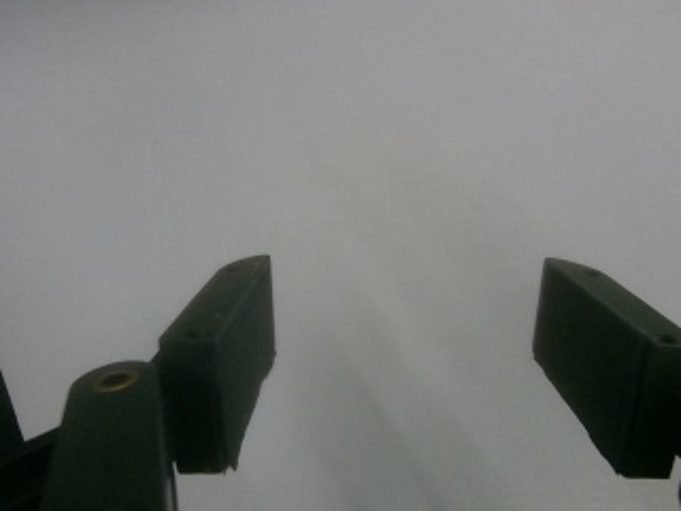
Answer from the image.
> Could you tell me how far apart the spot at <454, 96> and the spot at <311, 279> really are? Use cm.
Roughly 13.2 centimeters.
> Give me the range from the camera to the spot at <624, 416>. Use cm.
7.2 centimeters.
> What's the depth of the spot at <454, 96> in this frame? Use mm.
About 243 millimeters from the camera.
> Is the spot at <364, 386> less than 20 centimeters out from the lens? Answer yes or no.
Yes
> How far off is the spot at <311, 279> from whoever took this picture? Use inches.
The depth is 7.4 inches.
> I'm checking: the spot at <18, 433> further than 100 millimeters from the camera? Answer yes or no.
Yes
